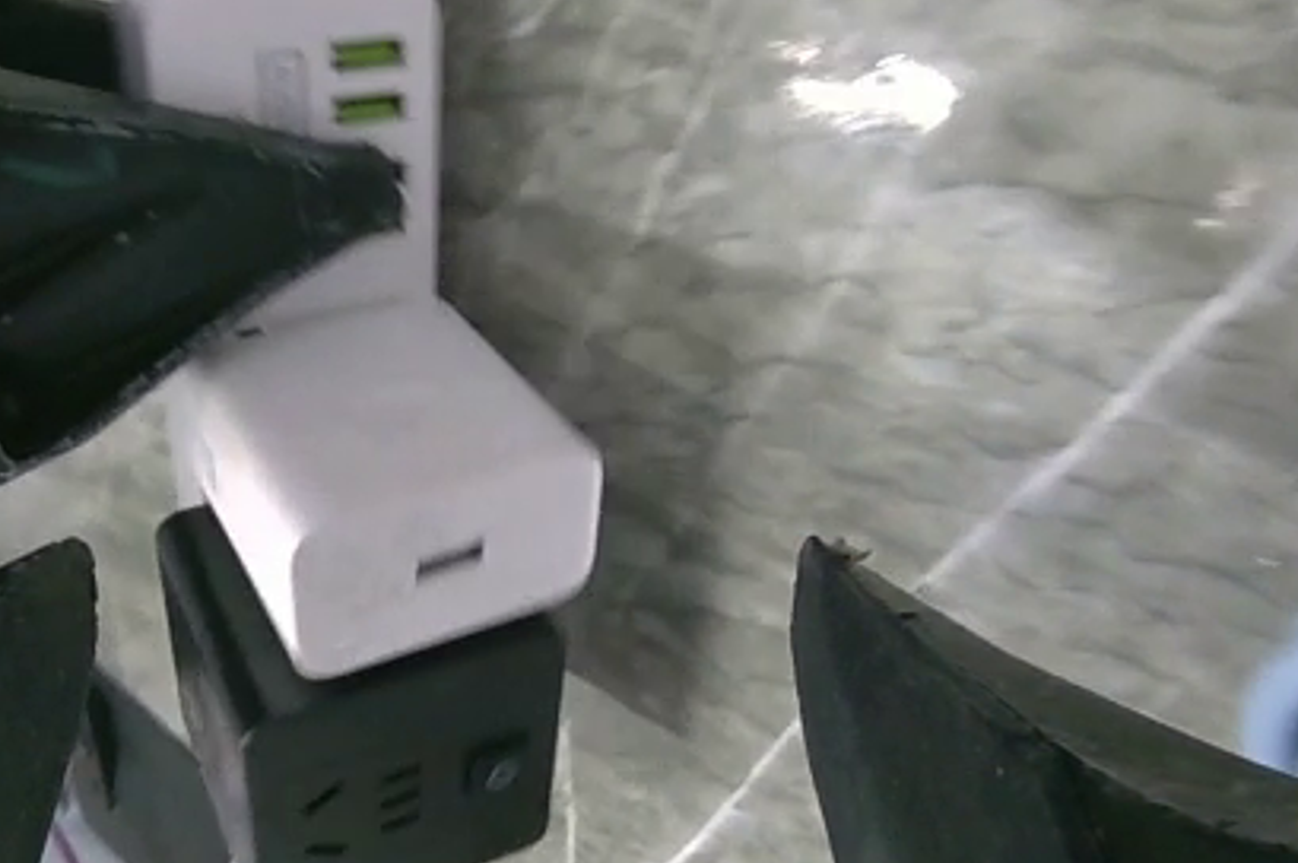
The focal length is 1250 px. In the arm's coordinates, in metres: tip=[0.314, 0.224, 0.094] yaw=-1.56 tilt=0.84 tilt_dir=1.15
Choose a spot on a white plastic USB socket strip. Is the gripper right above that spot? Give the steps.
White plastic USB socket strip: pixel (404, 499)
Going straight down, the gripper lands at: (811, 343)
Error right in the image ≈ -0.028 m
Error up in the image ≈ -0.013 m
Image right, in the arm's axes = (cos(yaw), sin(yaw)) = (cos(-1.56), sin(-1.56)) = (0.011, -1.000)
Image up, in the arm's axes = (-sin(yaw), cos(yaw)) = (1.000, 0.011)
Move = error right * image right + error up * image up = -0.028 * (0.011, -1.000) + (-0.013) * (1.000, 0.011) = (-0.013, 0.028) m
Target = tip + move = (0.314, 0.224) + (-0.013, 0.028) = (0.301, 0.252) m
Length of the move = sqrt((-0.013)^2 + 0.028^2) = 0.031 m
Lined up (within 0.02 m)? 0.031 >= 0.02, so no
